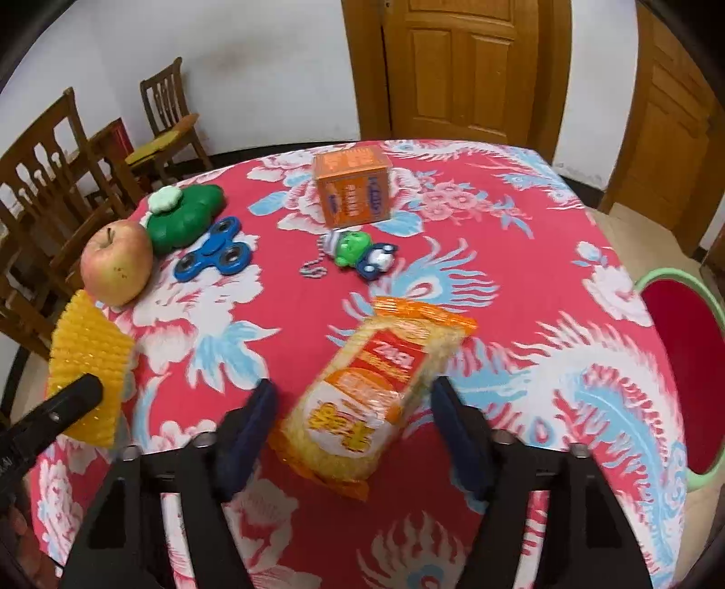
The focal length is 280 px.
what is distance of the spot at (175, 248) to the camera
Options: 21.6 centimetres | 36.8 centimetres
21.6 centimetres

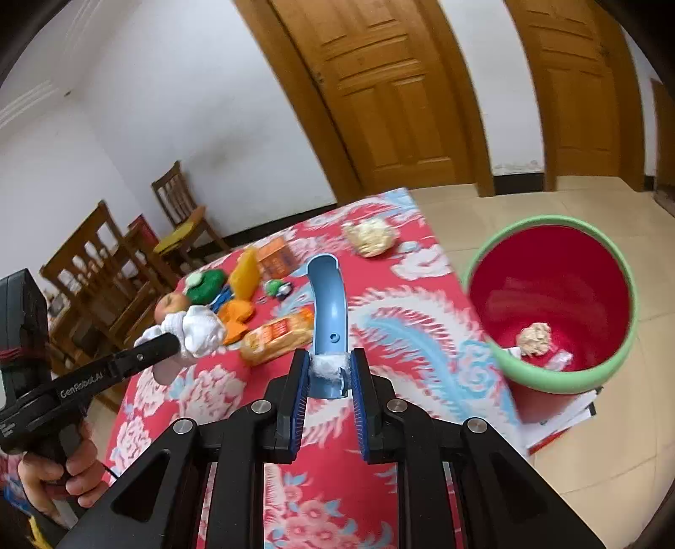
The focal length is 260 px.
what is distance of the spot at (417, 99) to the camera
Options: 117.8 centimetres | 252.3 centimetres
117.8 centimetres

